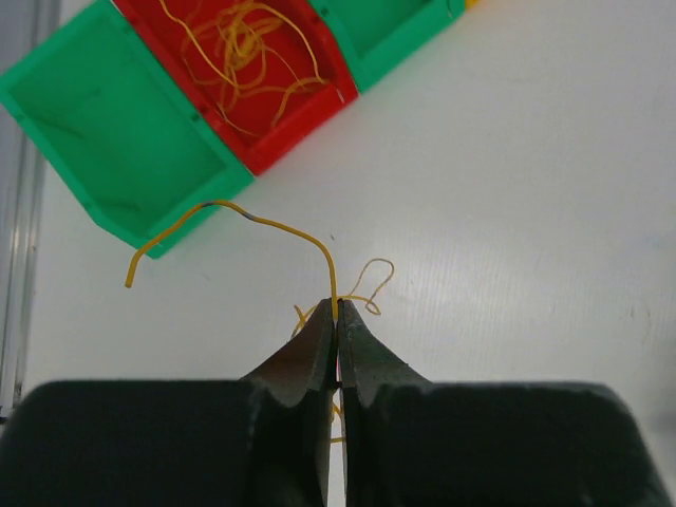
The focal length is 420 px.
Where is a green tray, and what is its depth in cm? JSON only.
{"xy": [139, 157], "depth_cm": 39.7}
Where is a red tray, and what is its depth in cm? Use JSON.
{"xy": [308, 110], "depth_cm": 35.6}
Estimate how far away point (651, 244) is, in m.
0.397
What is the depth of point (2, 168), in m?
0.424
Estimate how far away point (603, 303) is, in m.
0.400
